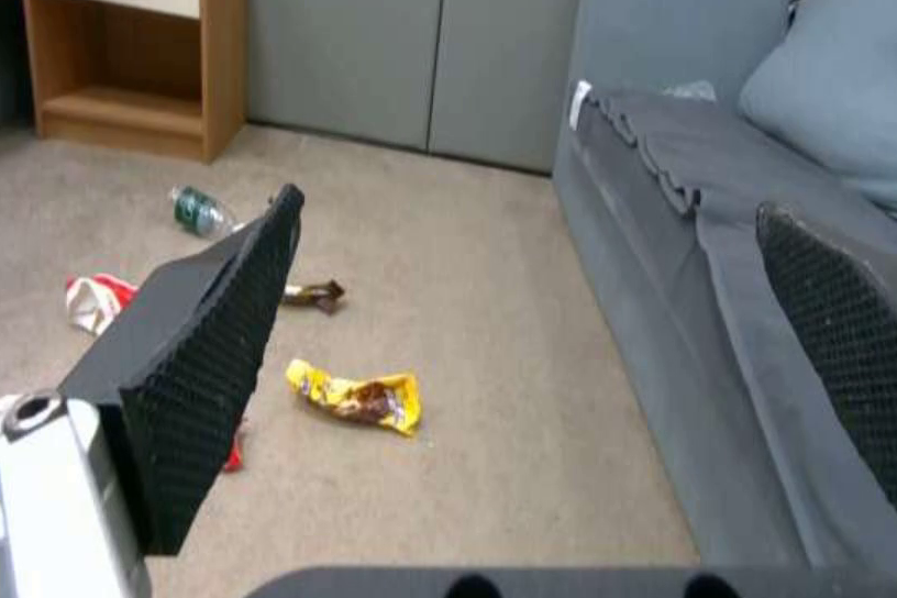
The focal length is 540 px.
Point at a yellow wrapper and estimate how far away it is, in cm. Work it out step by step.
Location: (385, 401)
Edges: (285, 372), (420, 407)
Apparent span = √((420 − 285)² + (407 − 372)²) = 139 px
Actual span ≈ 19.2 cm
Distance = focal length × actual span / apparent span = 540 × 19.2 / 139 = 74.6 cm
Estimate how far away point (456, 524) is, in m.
0.637
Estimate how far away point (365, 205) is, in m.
1.305
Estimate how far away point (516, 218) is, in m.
1.419
